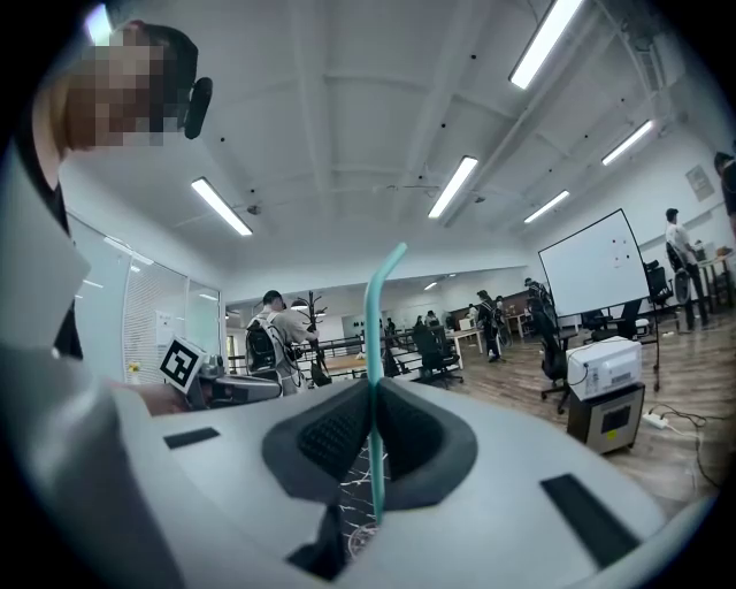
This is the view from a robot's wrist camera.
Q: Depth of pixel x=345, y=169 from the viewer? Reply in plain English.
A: I'd say 257cm.
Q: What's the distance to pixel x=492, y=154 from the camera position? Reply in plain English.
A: Maybe 207cm.
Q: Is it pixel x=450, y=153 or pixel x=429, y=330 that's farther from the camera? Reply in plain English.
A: Pixel x=429, y=330 lies farther out.
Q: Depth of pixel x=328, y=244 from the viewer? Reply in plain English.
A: Roughly 364cm from the viewpoint.
